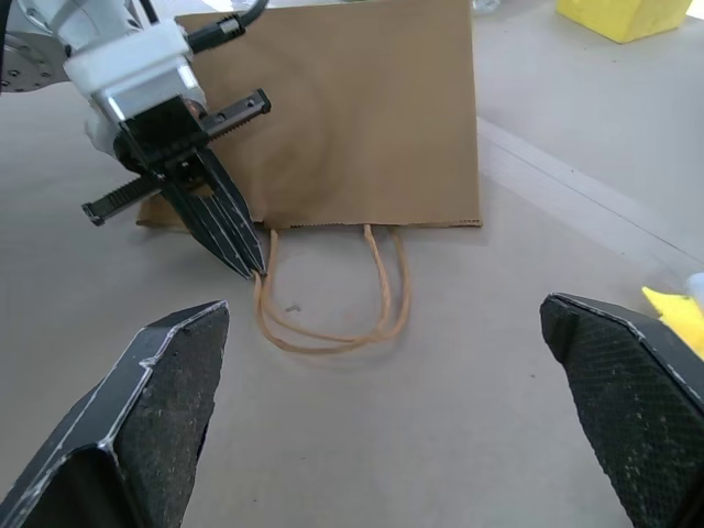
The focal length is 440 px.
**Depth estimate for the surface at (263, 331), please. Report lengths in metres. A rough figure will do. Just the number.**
0.23

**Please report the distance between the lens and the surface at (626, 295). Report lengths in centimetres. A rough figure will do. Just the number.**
25

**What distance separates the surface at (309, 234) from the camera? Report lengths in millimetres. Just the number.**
271

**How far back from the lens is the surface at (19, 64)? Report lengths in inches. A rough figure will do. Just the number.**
10

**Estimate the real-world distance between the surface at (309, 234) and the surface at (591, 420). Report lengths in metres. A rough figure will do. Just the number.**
0.21

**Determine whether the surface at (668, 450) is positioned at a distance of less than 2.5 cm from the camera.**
No.

